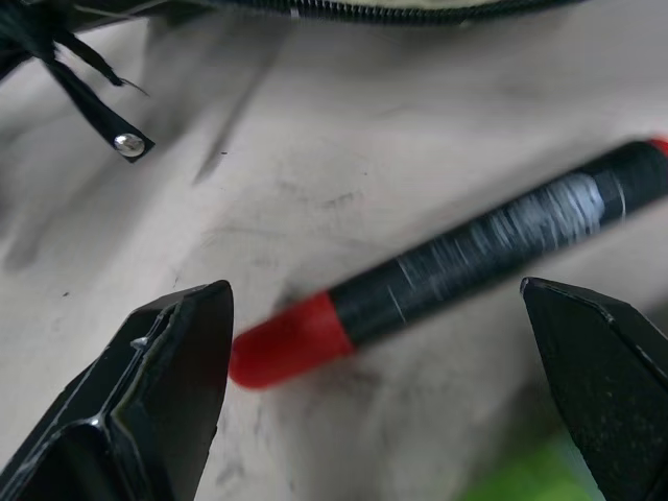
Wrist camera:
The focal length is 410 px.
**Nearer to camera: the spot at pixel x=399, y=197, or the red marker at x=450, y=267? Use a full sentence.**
The spot at pixel x=399, y=197 and the red marker at x=450, y=267 differ in depth, and the closer of them is the red marker at x=450, y=267.

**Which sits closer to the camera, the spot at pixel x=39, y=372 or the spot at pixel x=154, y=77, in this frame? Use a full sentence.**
Of the spot at pixel x=39, y=372 and the spot at pixel x=154, y=77, the lower depth value goes to the spot at pixel x=39, y=372.

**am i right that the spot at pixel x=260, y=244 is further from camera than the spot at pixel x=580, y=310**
Yes.

